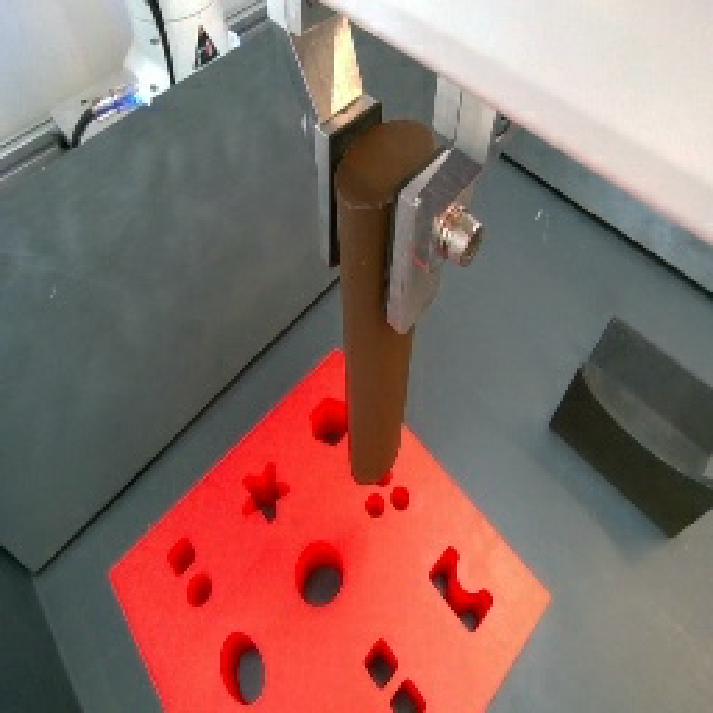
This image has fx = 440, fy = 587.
Prompt: Locate a red block with one point. It may not be in the frame, in which case answer 'skip'.
Response: <252, 572>

